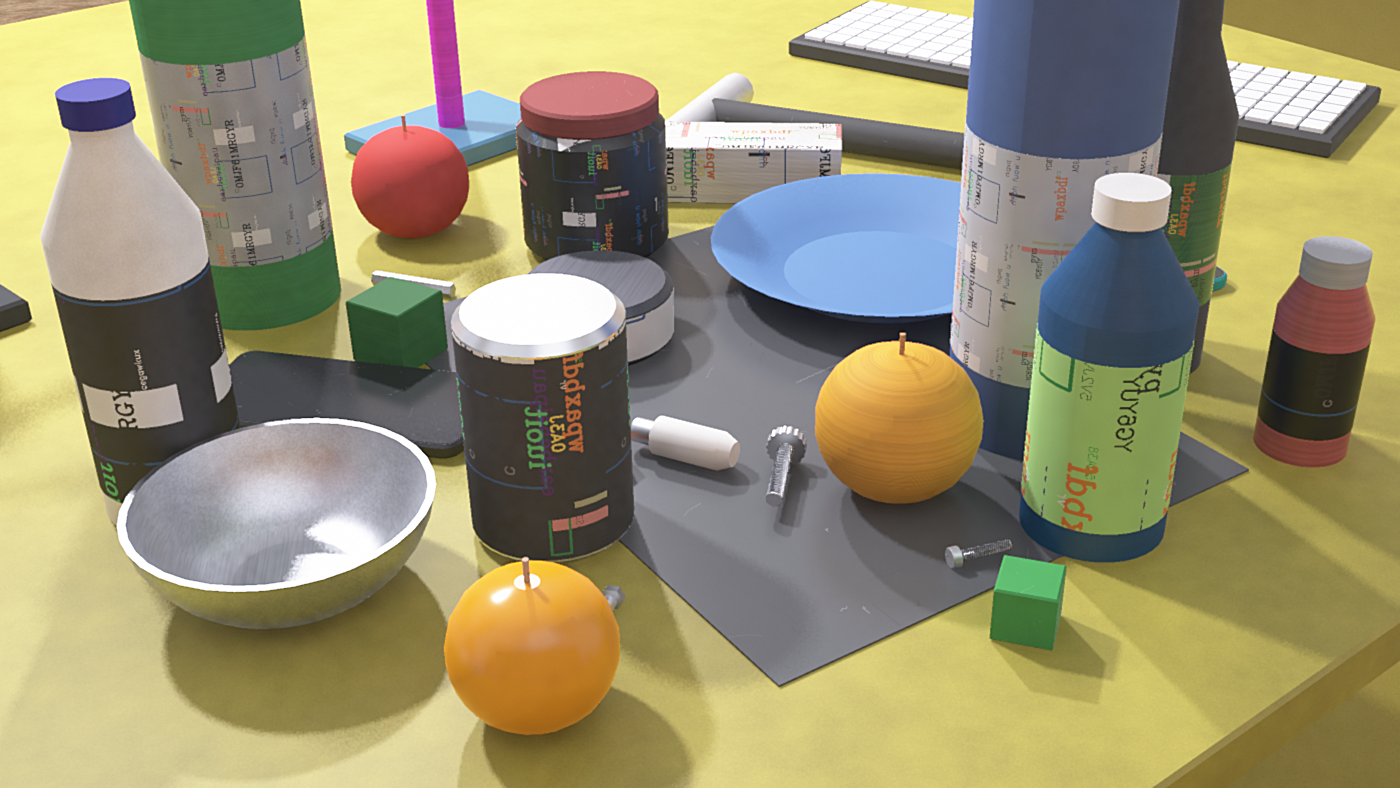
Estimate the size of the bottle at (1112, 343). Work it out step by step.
True span ~ 16.9 cm
Endpoints: (1081, 560), (1138, 174)
Span in pixels = sqrt((1138 - 1081)**2 + (560 - 174)**2) = 390 px
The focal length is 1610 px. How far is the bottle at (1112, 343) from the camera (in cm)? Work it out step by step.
Depth = focal length * true span / span in pixels = 1610 * 16.9 / 390 = 69.8 cm
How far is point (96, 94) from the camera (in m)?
0.662
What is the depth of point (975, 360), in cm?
77.1
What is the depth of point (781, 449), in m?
0.767
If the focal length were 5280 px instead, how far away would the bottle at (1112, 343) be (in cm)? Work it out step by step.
Depth = focal length * true span / span in pixels = 5280 * 16.9 / 390 = 228.8 cm
